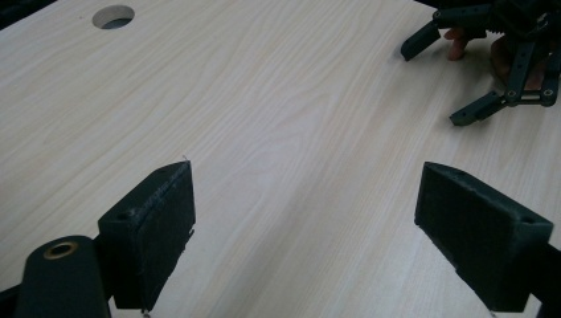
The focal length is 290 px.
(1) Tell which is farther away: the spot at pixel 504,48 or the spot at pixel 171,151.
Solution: spot at pixel 504,48
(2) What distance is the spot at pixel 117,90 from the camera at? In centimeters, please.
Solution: 29
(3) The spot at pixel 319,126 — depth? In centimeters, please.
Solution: 27
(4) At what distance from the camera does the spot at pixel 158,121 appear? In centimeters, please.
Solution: 27
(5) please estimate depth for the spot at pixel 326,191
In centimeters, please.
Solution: 24
